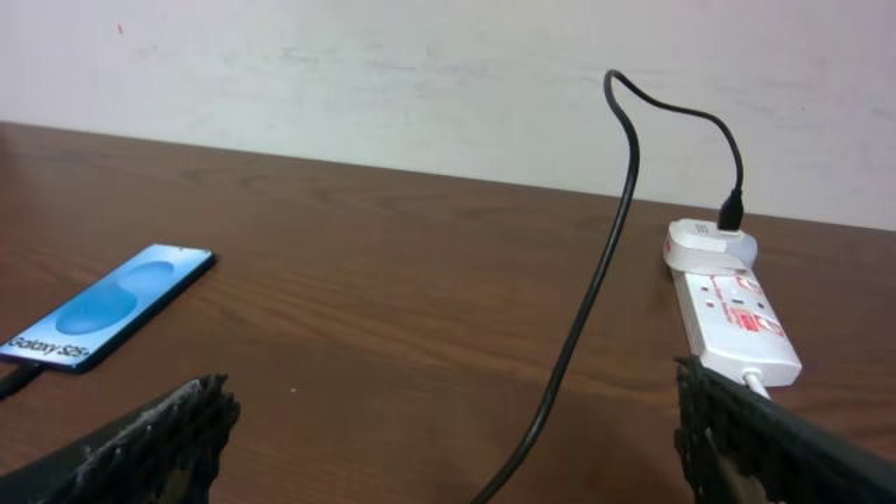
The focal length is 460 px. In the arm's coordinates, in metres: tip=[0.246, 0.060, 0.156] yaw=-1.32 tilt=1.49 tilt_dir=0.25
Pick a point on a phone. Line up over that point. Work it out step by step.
Phone: at (81, 331)
Going straight down, the gripper lands: below the image
Offset right in the image ≈ -0.275 m
Offset up in the image ≈ 0.197 m
Image right, in the arm's axes = (cos(yaw), sin(yaw)) = (cos(-1.32), sin(-1.32)) = (0.248, -0.969)
Image up, in the arm's axes = (-sin(yaw), cos(yaw)) = (0.969, 0.248)
Move = offset right × image right + offset up × image up = -0.275 × (0.248, -0.969) + 0.197 × (0.969, 0.248) = (0.123, 0.315) m
Target = tip + move = (0.246, 0.060) + (0.123, 0.315) = (0.369, 0.375) m
Distance to move = √(0.123² + 0.315²) = 0.338 m
Lined up before moving (within 0.02 m)? 0.338 ≥ 0.02, so no
